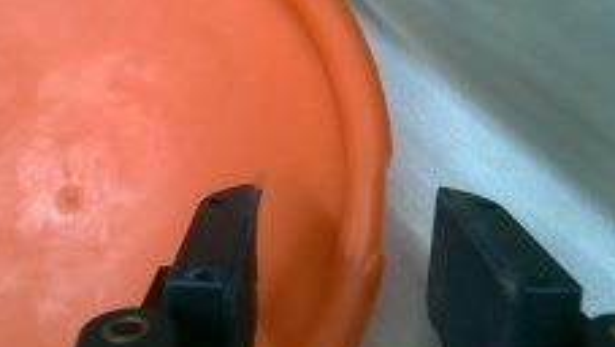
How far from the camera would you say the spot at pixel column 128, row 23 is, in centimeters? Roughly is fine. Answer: Depth: 13 centimeters.
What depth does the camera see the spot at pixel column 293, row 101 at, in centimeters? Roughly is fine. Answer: The depth is 11 centimeters.
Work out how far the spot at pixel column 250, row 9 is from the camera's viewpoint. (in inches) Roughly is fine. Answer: It's about 5 inches away.
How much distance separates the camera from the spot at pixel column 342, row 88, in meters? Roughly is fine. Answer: Estimated at 0.10 meters.
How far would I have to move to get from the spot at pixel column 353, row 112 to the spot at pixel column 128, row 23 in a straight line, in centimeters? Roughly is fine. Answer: Looks like 6 centimeters.
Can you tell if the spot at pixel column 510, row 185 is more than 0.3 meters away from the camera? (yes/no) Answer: no
